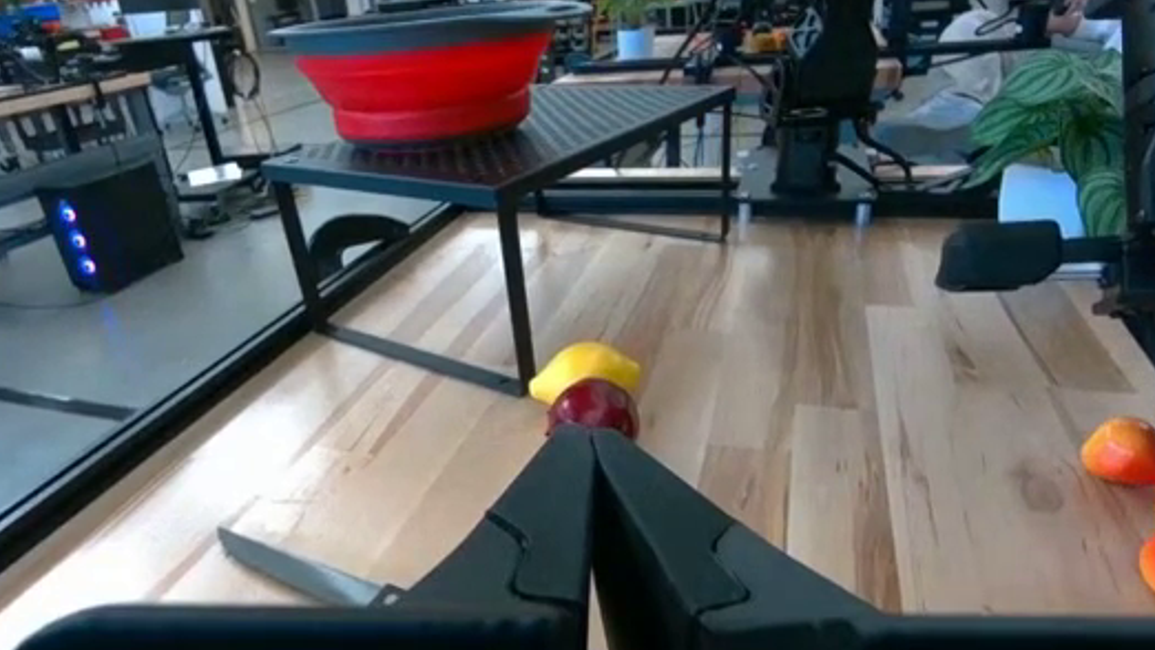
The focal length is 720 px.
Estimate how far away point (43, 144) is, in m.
3.437
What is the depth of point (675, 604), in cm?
6.3
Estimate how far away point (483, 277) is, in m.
0.658
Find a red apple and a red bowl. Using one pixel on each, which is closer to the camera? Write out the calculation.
Red apple: pixel (596, 405), depth ≈ 37.1 cm
Red bowl: pixel (419, 74), depth ≈ 43.5 cm
Compare the depths: 37.1 < 43.5
Closer to the camera: red apple
